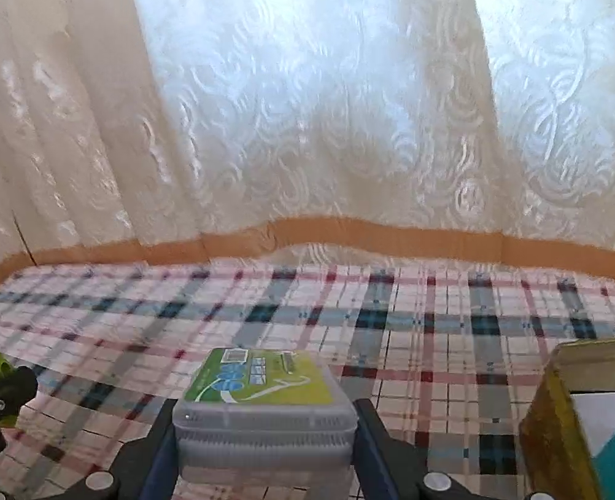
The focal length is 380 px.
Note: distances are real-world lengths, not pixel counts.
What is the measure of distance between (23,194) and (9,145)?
7.1 centimetres

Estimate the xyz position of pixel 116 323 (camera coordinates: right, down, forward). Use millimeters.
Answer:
(-167, 61, 297)

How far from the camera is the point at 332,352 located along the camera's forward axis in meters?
0.24

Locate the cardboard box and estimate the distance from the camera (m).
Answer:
(562, 416), 0.118 m

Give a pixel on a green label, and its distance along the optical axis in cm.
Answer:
[266,378], 11.7 cm

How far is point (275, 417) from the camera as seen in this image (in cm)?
9.4

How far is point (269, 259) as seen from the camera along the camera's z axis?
0.36m

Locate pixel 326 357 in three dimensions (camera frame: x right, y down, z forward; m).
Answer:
(0.013, 0.068, 0.235)

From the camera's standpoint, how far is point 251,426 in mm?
92

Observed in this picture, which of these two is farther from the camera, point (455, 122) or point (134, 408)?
point (455, 122)

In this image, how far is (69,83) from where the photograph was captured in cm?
31.2

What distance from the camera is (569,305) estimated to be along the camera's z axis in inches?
9.88

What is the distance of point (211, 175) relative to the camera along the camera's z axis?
12.91 inches

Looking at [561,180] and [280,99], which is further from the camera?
[280,99]

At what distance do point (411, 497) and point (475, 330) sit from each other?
201 mm

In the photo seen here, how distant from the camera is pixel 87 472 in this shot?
0.16 m

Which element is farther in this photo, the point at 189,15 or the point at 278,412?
the point at 189,15

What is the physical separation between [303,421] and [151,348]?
0.20 meters

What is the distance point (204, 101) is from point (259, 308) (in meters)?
0.18
